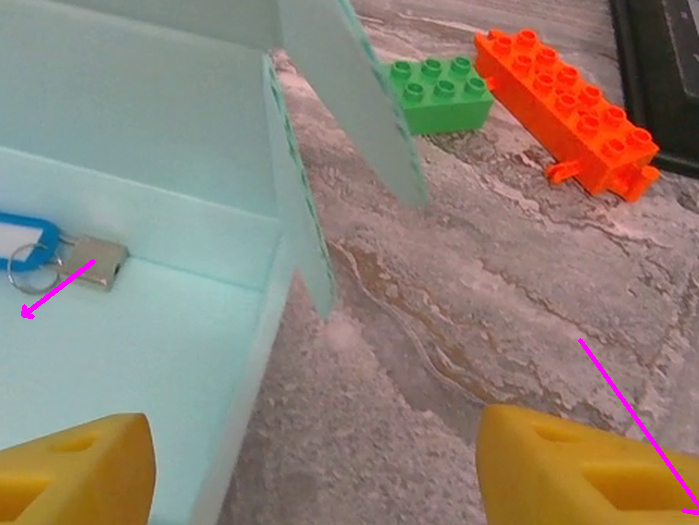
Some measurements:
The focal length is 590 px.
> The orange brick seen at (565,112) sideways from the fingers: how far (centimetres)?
12.0 cm right
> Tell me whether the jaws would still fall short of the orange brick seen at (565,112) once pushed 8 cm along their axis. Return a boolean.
True
